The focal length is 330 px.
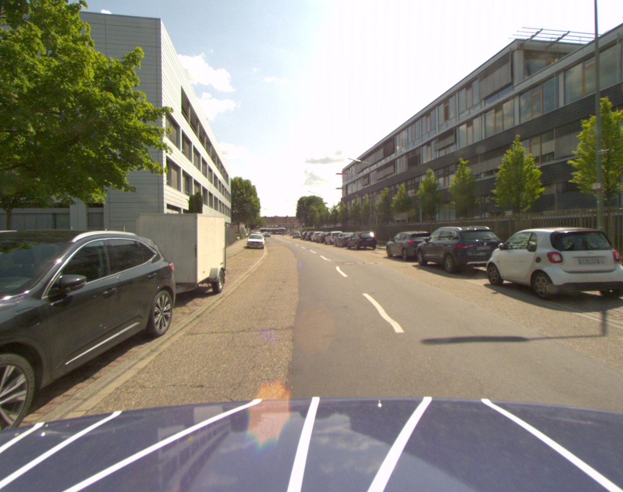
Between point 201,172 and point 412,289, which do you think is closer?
point 412,289

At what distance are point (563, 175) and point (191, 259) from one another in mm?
24679

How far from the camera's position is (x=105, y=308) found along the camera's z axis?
3764mm

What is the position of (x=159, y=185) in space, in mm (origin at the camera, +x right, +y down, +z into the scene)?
(-9680, -3902, 21244)

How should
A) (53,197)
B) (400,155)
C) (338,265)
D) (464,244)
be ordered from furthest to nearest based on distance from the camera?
(400,155) > (338,265) > (464,244) > (53,197)

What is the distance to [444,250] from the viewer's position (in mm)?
11644

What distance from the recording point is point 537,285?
7099 millimetres

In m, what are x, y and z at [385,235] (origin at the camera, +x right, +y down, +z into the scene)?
(7.17, -1.06, 31.84)

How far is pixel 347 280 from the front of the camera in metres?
10.8

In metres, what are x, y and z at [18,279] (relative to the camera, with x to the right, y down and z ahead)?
(-3.45, 0.39, 3.98)

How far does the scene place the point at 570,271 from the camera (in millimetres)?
6641

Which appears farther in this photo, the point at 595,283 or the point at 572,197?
the point at 572,197

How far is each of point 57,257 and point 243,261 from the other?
51.1ft

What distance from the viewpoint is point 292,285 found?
10.0 meters

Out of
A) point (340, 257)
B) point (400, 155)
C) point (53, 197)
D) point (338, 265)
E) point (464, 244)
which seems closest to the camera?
point (53, 197)

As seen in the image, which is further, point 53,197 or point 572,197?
point 572,197

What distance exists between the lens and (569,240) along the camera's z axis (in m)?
6.76

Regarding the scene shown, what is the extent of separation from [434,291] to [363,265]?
22.7 feet

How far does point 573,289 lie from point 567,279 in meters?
0.22

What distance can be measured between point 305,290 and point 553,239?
19.2 ft

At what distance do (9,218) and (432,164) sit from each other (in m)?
37.1

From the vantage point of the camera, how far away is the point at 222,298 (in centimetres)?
874

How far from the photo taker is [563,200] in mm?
21985
